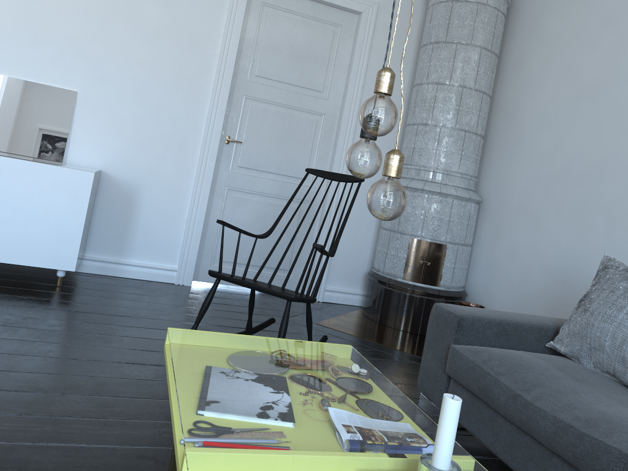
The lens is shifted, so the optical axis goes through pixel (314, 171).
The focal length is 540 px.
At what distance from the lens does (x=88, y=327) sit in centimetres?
268

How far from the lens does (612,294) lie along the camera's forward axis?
2.18 m

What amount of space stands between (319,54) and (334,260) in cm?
167

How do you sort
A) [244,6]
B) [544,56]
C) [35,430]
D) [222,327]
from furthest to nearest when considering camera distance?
1. [244,6]
2. [544,56]
3. [222,327]
4. [35,430]

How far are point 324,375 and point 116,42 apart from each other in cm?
740

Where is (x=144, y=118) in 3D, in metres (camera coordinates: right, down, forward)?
(-1.22, -0.38, 3.90)

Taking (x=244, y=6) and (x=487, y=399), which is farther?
(x=244, y=6)

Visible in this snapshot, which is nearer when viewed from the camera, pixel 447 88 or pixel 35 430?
pixel 35 430

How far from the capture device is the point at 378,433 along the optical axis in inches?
377

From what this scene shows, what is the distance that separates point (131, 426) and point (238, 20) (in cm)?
301

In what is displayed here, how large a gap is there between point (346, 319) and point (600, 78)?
230cm

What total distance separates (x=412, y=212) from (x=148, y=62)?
7.22 feet

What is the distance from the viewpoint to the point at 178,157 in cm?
398

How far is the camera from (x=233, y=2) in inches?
159

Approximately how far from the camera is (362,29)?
4.36 meters

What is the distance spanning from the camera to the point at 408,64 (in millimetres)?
4524

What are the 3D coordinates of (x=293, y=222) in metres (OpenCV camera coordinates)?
(-0.16, 0.41, 4.32)

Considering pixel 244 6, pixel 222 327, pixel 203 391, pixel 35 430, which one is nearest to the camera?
pixel 35 430

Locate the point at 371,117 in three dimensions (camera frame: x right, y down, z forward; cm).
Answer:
(11, -10, 100)

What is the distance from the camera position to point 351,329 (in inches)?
143

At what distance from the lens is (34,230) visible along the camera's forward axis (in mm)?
3199

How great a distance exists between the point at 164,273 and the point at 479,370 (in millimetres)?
2583

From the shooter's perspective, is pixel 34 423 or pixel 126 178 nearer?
pixel 34 423
